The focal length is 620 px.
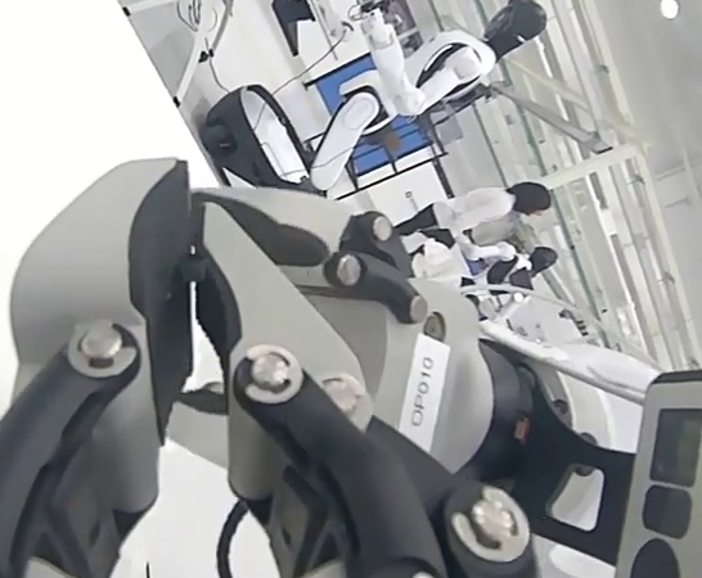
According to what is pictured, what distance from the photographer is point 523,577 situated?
78mm

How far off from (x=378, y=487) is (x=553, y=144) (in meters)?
6.751

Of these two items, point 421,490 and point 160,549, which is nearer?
point 421,490

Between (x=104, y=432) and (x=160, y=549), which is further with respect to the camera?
(x=160, y=549)

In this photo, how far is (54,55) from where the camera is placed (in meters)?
0.410

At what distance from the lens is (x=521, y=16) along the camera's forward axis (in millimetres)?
2717

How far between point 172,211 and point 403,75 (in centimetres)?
255.0

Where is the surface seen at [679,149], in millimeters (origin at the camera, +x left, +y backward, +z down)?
(-2858, -6112, -1257)

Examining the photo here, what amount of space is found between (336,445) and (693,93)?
6544mm

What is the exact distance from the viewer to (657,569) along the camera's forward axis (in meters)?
0.155

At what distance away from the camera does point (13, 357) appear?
0.276 meters

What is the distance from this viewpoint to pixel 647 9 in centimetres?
554.0

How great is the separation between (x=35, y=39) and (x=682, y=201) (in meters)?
6.608

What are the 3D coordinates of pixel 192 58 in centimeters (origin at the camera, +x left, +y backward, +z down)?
(67.2, -256.4, -102.0)

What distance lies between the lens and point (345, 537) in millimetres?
78

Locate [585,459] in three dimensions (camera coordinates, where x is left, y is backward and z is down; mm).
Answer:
(-74, -233, 55)

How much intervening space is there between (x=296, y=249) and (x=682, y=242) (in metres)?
6.769

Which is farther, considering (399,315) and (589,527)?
(589,527)

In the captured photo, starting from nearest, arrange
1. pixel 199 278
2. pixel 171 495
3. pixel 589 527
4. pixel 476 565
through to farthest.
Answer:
pixel 476 565, pixel 199 278, pixel 589 527, pixel 171 495

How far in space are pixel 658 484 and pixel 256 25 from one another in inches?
180.88

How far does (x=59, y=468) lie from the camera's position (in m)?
0.077

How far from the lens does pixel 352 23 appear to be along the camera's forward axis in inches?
90.48

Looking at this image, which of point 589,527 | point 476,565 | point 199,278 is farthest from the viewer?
point 589,527
